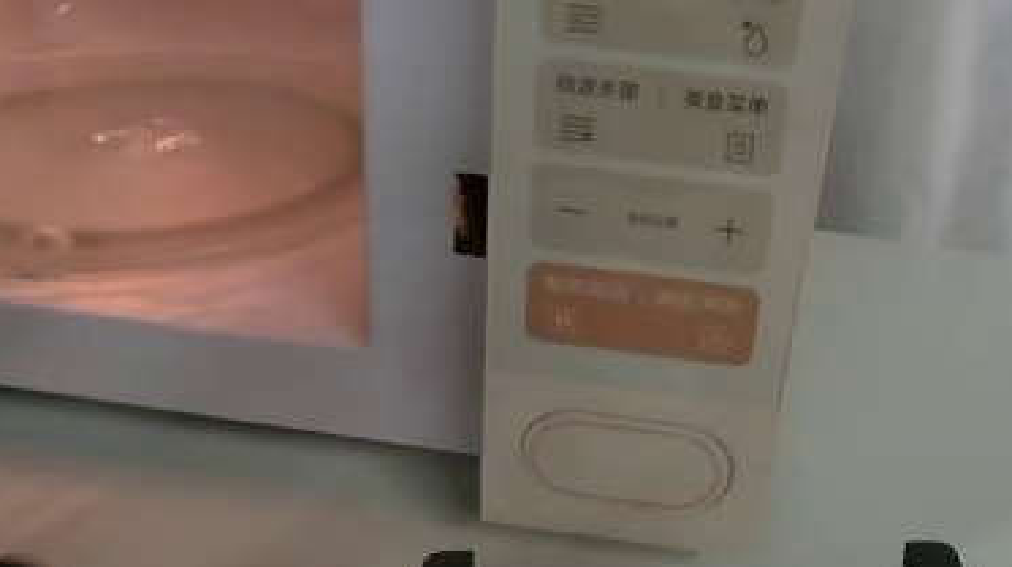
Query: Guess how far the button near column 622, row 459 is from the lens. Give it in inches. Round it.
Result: 11 inches or so.
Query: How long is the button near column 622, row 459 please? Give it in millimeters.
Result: Around 58 millimeters long.
